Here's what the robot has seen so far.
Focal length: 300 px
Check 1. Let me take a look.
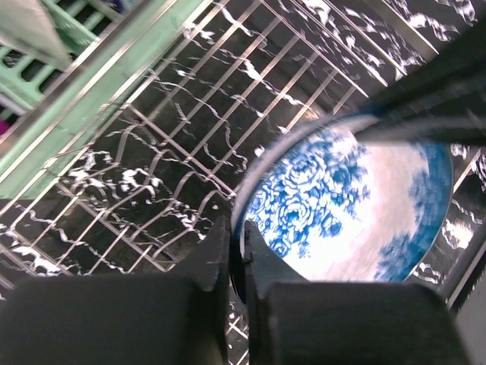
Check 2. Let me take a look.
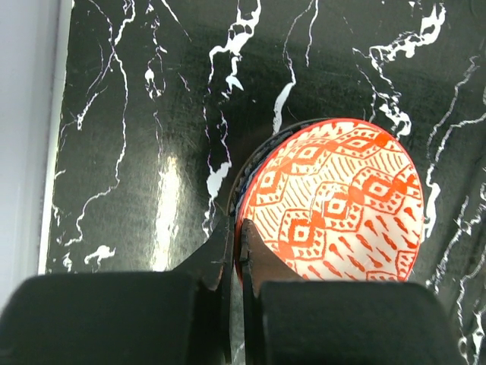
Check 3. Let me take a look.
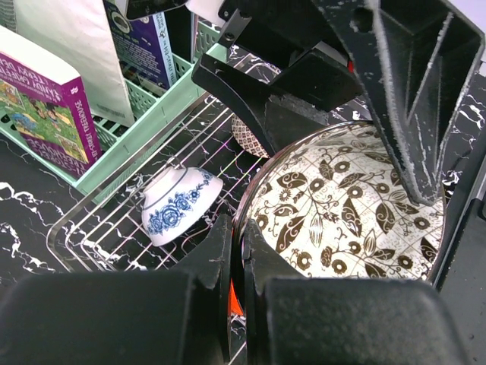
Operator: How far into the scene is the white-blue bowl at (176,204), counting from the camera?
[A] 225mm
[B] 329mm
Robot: [B] 329mm
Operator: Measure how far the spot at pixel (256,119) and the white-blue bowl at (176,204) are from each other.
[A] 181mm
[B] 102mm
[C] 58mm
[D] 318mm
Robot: [A] 181mm
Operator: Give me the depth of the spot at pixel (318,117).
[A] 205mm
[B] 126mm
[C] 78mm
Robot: [A] 205mm
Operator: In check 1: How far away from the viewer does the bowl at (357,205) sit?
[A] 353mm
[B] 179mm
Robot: [B] 179mm
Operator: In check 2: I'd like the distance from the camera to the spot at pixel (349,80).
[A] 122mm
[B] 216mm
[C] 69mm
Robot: [B] 216mm
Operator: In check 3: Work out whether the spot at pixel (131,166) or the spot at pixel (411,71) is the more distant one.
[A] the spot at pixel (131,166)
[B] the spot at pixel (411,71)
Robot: [A] the spot at pixel (131,166)
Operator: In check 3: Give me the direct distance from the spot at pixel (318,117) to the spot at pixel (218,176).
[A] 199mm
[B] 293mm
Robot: [B] 293mm
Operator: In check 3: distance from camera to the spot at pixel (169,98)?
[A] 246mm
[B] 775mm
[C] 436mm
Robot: [C] 436mm
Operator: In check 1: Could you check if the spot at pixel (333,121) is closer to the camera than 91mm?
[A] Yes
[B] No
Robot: [B] No
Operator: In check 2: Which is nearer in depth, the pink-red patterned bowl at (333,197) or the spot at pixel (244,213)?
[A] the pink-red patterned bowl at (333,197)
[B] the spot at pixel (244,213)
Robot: [B] the spot at pixel (244,213)
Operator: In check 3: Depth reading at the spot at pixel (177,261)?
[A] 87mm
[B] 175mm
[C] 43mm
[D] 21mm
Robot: [A] 87mm
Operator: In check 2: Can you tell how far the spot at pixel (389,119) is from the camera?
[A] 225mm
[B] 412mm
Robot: [A] 225mm
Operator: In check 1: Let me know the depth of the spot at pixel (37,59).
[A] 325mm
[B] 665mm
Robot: [A] 325mm
